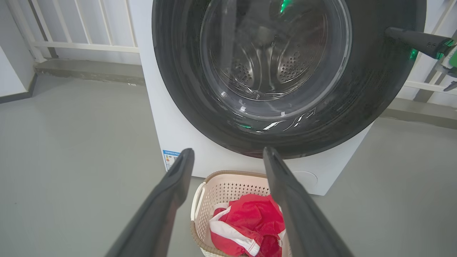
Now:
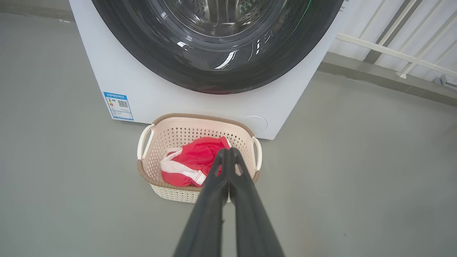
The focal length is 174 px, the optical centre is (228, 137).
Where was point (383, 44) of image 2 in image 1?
[435, 82]
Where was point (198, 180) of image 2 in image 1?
[252, 251]
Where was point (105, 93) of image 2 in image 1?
[163, 151]
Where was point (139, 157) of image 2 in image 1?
[192, 219]
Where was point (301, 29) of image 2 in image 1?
[350, 95]
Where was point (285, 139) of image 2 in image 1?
[336, 194]
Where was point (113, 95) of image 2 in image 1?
[170, 153]
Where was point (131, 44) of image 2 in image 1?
[192, 114]
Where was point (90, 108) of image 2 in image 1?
[148, 160]
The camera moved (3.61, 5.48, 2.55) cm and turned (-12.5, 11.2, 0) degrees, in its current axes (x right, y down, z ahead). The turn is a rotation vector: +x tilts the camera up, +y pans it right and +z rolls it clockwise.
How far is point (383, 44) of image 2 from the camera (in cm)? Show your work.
In image 1: (435, 82)
Lens distortion: too large to triangulate
Depth ≈ 131.4 cm
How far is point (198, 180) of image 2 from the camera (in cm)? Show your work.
In image 1: (252, 251)
Lens distortion: small
Corrected for the turn = (252, 251) rotated by (12.5, -11.2, 0) degrees = (217, 202)
Parallax in y = 202 - 180 = 22 px
Pixels from centre = 202 - 137 = 65 px
Depth = (focal length · move down - pixels from centre · move ahead) / parallax = (174 · 5.48 - 65 · 2.55) / 22 = (953.52 - 165.75) / 22 = 787.77 / 22 = 35.8 cm
